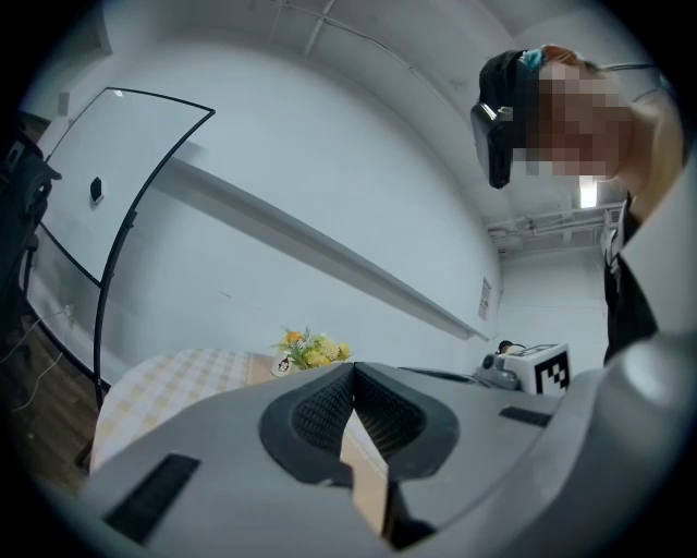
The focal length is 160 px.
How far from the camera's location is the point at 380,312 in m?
1.178

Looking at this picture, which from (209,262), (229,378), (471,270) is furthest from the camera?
(471,270)

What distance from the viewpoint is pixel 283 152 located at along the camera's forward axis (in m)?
0.820

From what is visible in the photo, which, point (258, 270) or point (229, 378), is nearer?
point (229, 378)

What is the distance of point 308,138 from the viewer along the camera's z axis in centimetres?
89.2

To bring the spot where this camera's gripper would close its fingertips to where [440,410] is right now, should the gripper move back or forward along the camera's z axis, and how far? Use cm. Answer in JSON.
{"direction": "back", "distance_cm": 6.1}

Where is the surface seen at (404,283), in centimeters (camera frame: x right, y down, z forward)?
(41.4, 3.7, 117.1)

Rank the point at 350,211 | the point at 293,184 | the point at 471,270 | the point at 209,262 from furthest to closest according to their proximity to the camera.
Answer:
the point at 471,270, the point at 350,211, the point at 293,184, the point at 209,262

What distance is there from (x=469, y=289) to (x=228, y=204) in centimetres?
231.0

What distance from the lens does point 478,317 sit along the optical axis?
173.5 cm

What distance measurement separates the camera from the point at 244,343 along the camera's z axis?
77.6 centimetres

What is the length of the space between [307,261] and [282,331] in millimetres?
440

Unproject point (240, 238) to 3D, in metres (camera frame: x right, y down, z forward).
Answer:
(-0.601, -0.228, 0.808)

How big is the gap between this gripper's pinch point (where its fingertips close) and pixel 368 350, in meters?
1.121

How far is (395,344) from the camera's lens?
1238 mm

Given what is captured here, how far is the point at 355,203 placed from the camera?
1.022 meters

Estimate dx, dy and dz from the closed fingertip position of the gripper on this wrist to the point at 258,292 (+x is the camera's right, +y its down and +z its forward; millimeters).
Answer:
(-501, 22, 732)

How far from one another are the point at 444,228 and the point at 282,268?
149.6 centimetres

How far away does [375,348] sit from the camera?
1.149 m

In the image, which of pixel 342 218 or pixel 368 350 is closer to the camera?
pixel 342 218

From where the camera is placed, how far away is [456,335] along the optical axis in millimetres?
1663

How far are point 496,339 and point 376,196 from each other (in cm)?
304.3

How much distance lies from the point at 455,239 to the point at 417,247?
66.7cm

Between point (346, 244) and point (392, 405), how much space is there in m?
0.946

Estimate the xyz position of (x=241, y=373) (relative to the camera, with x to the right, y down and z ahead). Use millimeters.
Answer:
(-434, 384, 547)

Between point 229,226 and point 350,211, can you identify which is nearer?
point 229,226

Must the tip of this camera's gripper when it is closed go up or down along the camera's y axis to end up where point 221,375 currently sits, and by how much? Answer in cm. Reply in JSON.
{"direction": "down", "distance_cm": 30.6}
